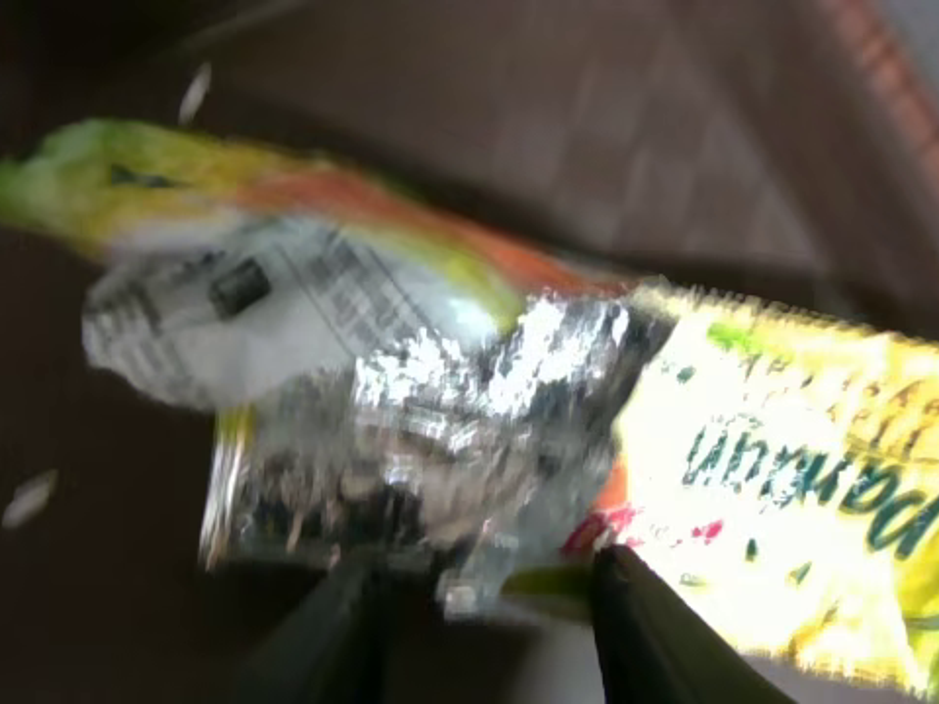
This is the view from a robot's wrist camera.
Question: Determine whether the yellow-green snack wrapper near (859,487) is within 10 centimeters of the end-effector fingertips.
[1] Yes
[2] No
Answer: [1] Yes

